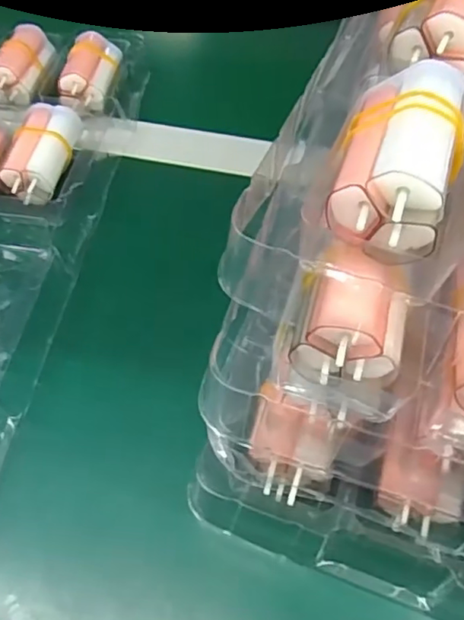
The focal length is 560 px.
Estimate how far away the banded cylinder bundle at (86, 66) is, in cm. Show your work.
Edges: (103, 35), (75, 108)
True size ≈ 5.6 cm
Size in the image = √((103 - 75)² + (108 - 35)²) = 78 px
Distance from the camera = focal length × true size / size in the image = 560 × 5.6 / 78 = 40.2 cm
